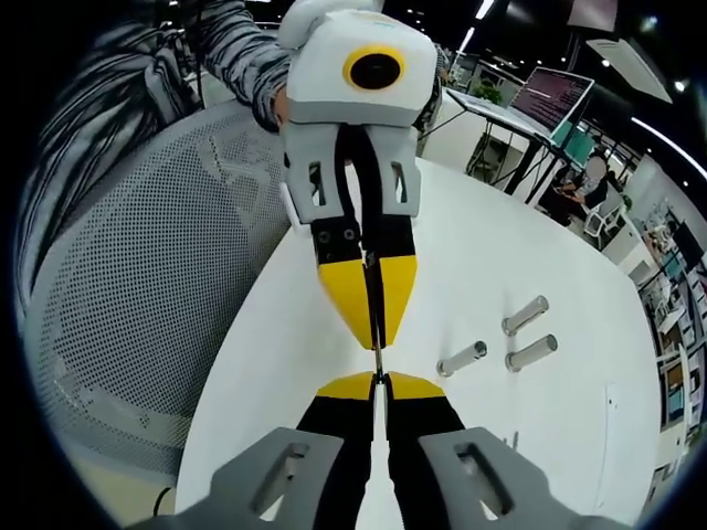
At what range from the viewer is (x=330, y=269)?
10.5 cm

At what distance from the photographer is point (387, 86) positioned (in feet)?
0.280

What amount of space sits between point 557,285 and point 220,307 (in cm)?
50.9

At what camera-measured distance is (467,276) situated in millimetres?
283

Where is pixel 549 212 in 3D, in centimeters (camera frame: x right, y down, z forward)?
(172.7, -54.7, 167.6)

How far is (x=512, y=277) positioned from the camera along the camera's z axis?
30.1cm

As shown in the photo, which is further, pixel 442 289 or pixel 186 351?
pixel 442 289

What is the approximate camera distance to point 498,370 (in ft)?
0.690

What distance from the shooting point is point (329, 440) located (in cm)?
5.1

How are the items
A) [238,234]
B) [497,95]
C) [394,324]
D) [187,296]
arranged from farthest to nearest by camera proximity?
[497,95]
[238,234]
[187,296]
[394,324]

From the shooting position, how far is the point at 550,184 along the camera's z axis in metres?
1.539

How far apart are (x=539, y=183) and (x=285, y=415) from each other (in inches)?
77.75

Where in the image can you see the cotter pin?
(377, 358)

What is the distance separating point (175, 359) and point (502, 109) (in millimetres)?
908

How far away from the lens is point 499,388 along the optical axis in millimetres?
198

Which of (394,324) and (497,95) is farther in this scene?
(497,95)

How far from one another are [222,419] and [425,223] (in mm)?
342

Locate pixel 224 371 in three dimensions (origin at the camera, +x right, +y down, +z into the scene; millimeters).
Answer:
(-125, 89, 164)
